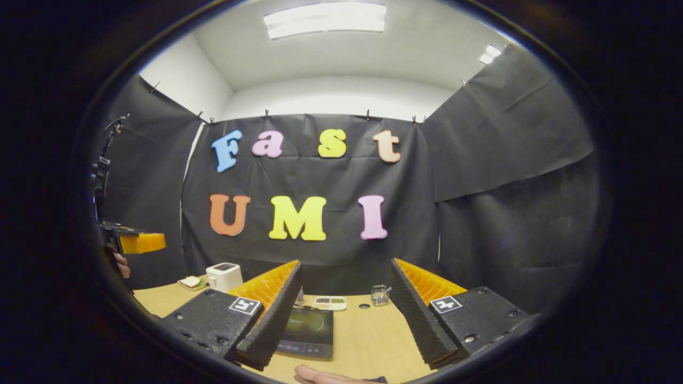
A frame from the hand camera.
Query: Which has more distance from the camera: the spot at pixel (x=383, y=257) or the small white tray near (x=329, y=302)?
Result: spot at pixel (x=383, y=257)
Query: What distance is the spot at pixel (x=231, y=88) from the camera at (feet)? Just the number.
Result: 7.3
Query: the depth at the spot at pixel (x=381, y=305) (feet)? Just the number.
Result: 2.1
